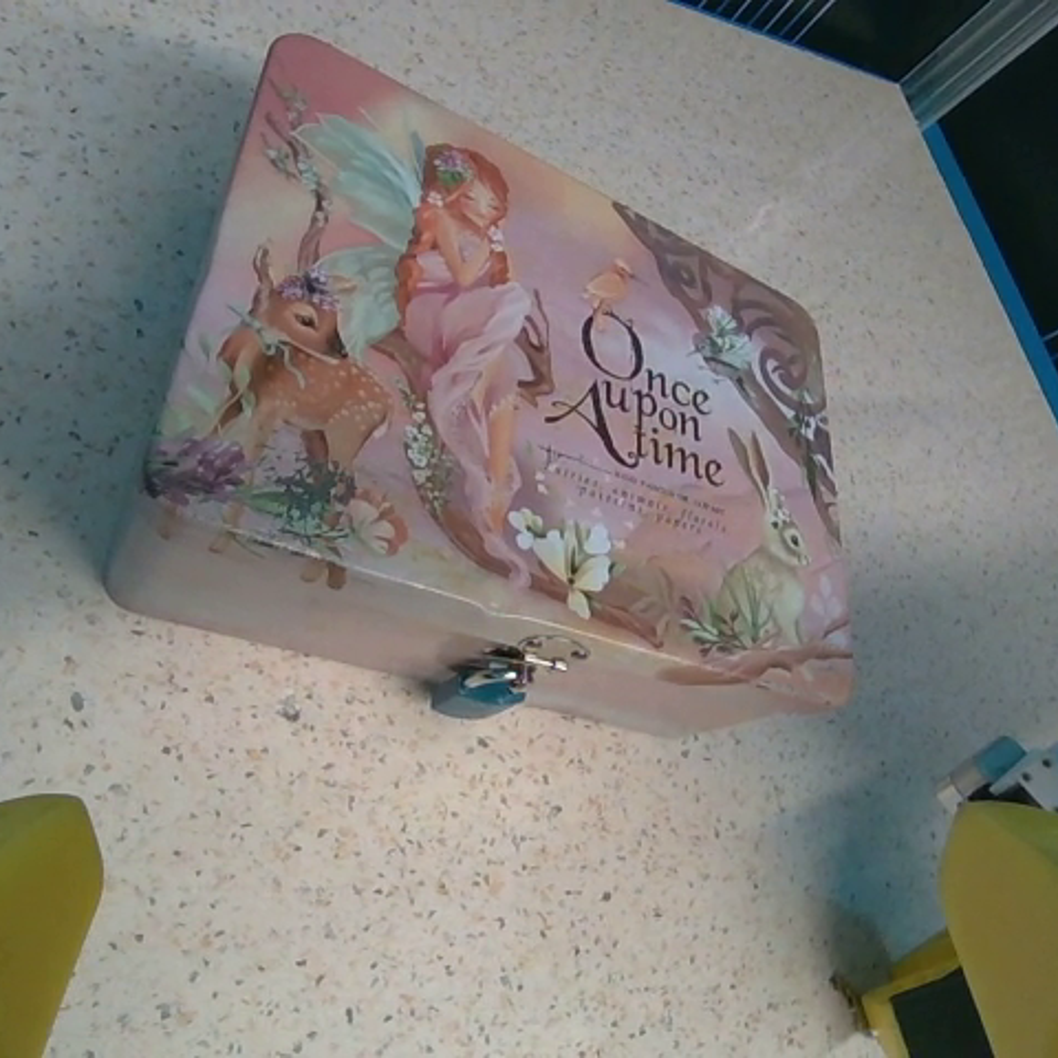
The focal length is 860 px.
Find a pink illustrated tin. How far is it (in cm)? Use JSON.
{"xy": [477, 413], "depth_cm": 25.7}
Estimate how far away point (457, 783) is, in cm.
30.3
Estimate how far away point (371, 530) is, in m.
0.223
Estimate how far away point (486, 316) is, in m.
0.272
